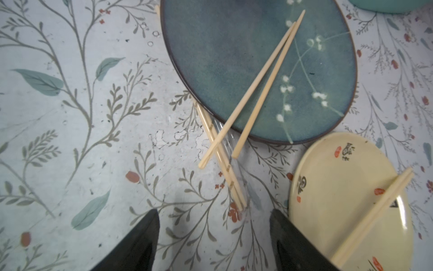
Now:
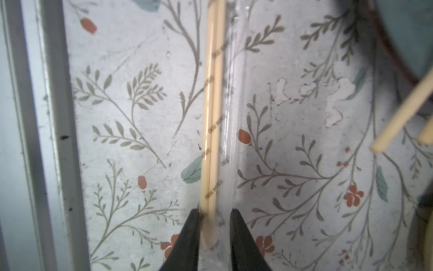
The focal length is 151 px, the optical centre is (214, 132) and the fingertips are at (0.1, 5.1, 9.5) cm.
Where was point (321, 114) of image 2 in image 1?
[194, 151]
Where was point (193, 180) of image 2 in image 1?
[84, 225]
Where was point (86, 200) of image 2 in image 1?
out of view
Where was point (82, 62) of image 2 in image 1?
out of view
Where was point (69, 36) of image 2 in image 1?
out of view
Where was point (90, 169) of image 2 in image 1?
out of view
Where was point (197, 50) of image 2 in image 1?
[90, 117]
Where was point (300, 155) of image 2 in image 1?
[183, 184]
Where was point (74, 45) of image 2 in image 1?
out of view
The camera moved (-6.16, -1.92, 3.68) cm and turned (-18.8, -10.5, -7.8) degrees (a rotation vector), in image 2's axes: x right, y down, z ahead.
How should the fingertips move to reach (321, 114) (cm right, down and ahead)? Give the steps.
Same point in image 1: (194, 151)
Lens distortion: small
Without the rotation = (194, 151) rotated by (18.8, 10.5, 7.8) degrees = (223, 100)
Parallax in x = 223 - 321 = -98 px
Pixels from centre = 223 - 214 = 9 px
Depth = (focal length × move right - pixels from centre × move ahead) / parallax = (151 × (-6.16) - 9 × 3.68) / (-98) = (-930.16 - 33.12) / (-98) = -963.28 / (-98) = 9.8 cm
Right of the camera = (x - centre x) × depth / focal length = (321 - 214) × 9.8 / 151 = 6.9 cm
Down from the camera = (y - centre y) × depth / focal length = (114 - 132) × 9.8 / 151 = -1.2 cm
Offset = (right, down, depth) - fingertips = (6.9, -1.2, 9.8) - (0.1, 5.1, 9.5) = (6.8, -6.3, 0.3) cm
Between the fingers? no
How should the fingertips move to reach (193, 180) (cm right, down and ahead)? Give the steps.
Same point in image 1: (84, 225)
Lens distortion: small
Without the rotation = (84, 225) rotated by (18.8, 10.5, 7.8) degrees = (131, 148)
Parallax in x = 131 - 193 = -62 px
Pixels from centre = 131 - 214 = -83 px
Depth = (focal length × move right - pixels from centre × move ahead) / parallax = (151 × (-6.16) - (-83) × 3.68) / (-62) = (-930.16 - (-305.44)) / (-62) = -624.72 / (-62) = 10.1 cm
Right of the camera ≈ -1.4 cm
Down from the camera ≈ 3.0 cm
Offset = (right, down, depth) - fingertips = (-1.4, 3.0, 10.1) - (0.1, 5.1, 9.5) = (-1.5, -2.1, 0.6) cm
Between the fingers? maybe
